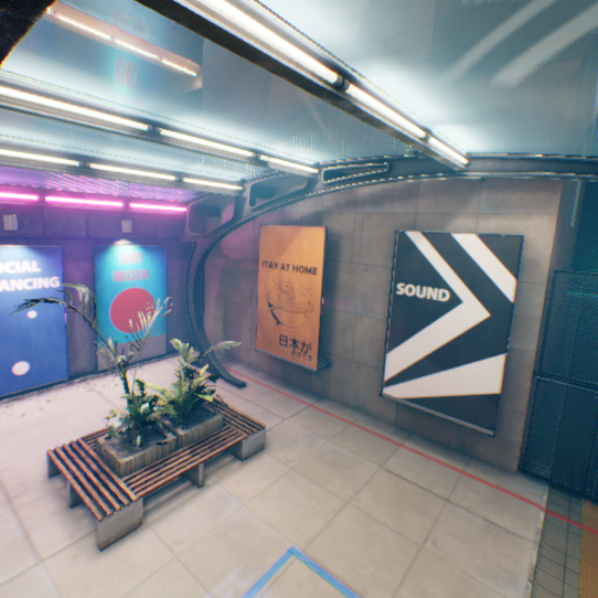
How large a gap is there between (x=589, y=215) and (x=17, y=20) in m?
58.8

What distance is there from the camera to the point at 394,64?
9.08 metres

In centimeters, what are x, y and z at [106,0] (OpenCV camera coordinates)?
(-830, -1288, 1437)

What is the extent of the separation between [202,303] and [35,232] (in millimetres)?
6693

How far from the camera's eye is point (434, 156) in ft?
18.7

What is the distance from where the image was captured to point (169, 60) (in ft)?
58.1

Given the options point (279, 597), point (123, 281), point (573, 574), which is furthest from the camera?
point (123, 281)

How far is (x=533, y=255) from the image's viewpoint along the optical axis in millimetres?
7825

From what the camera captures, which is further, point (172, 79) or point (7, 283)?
point (172, 79)

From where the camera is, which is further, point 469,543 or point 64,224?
point 64,224

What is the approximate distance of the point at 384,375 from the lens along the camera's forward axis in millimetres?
9491

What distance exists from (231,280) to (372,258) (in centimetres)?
630

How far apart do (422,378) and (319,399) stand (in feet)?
12.8

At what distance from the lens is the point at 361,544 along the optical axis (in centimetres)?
650

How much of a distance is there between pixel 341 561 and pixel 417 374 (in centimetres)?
435

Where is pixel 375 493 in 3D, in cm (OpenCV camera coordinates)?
(161, 410, 774)

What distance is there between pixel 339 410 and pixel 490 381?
4.60 meters

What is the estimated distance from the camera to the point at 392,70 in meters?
9.13

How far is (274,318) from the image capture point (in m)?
11.7

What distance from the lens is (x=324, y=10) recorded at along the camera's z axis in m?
10.1

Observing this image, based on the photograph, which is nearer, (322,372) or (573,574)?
(573,574)

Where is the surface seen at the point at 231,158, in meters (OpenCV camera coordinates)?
(-1.35, -2.80, 6.83)

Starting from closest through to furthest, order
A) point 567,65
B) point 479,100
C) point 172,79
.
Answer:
point 567,65
point 479,100
point 172,79
